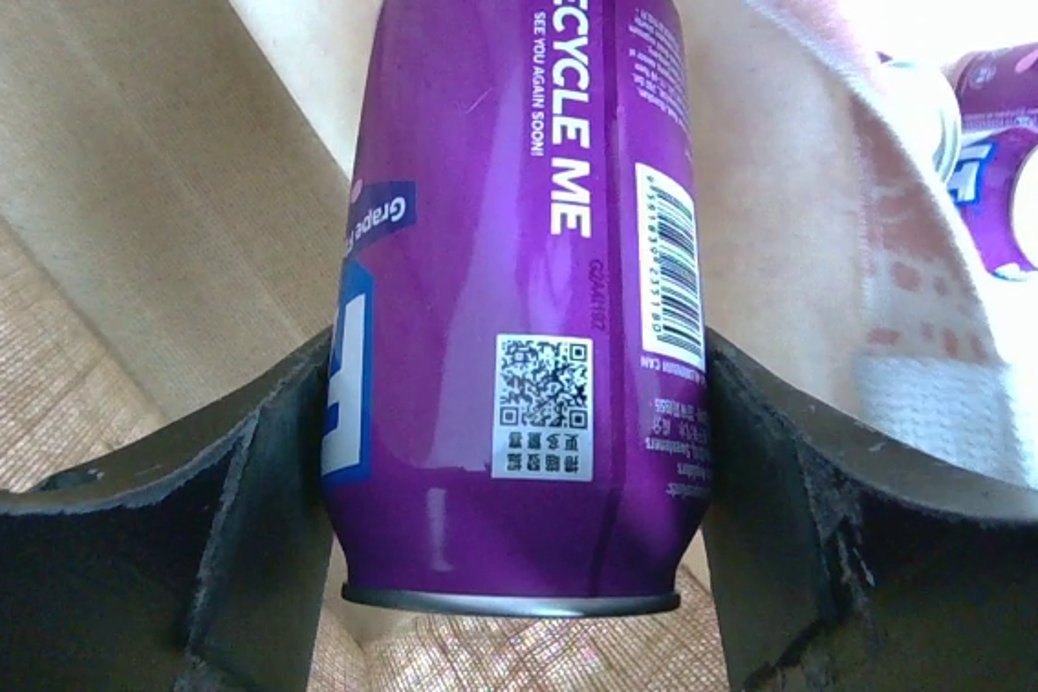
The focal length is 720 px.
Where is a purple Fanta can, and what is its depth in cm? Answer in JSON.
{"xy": [517, 453], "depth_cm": 9.4}
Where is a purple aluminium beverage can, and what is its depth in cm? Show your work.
Location: (1022, 183)
Edges: (1020, 129), (1020, 279)
Apparent size = 279 - 129 = 150 px
Physical size: about 6.0 cm
Distance = focal length * physical size / apparent size = 720 * 6.0 / 150 = 28.8 cm
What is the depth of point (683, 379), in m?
0.11
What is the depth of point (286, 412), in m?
0.10
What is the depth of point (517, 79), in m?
0.12
